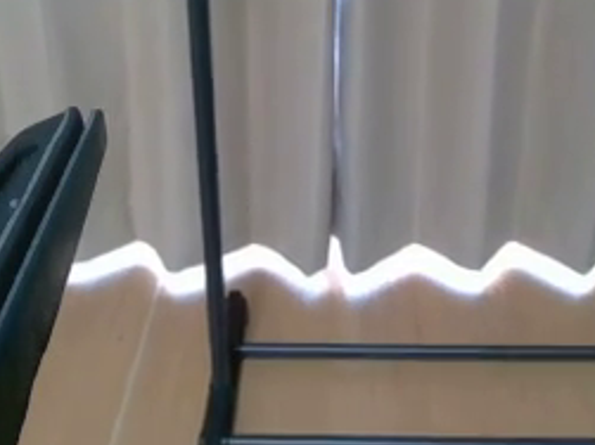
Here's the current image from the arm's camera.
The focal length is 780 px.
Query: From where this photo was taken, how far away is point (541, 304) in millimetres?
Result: about 1165mm
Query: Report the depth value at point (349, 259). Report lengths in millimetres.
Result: about 1196mm
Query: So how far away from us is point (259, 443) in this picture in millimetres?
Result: about 974mm
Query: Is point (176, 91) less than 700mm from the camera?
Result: no
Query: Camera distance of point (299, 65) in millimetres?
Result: about 1045mm
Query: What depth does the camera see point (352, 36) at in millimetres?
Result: about 1012mm
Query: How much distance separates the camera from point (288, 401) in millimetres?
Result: about 1029mm
